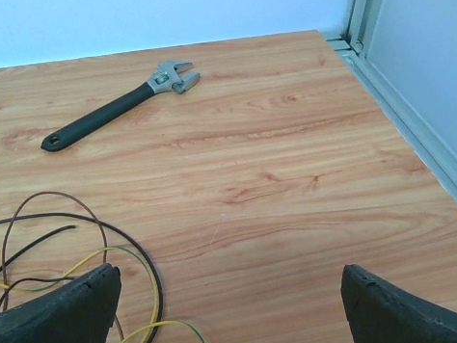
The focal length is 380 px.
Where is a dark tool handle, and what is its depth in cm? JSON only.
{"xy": [87, 124], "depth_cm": 36.7}
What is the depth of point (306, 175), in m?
0.324
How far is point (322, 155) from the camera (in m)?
0.341
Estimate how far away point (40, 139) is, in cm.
36.7
